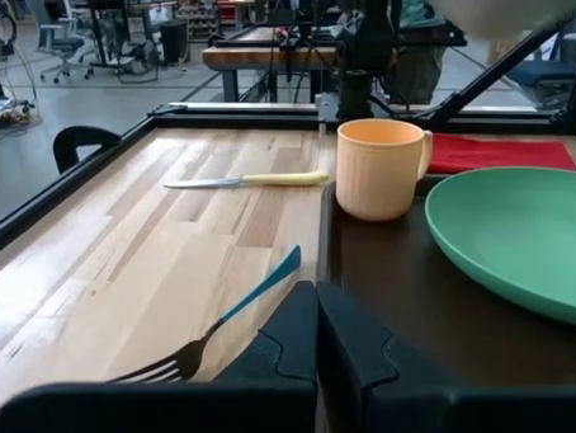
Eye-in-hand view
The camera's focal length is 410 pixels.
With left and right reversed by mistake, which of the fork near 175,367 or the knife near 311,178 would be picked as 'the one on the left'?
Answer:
The knife.
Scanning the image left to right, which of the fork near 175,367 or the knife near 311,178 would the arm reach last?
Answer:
The knife.
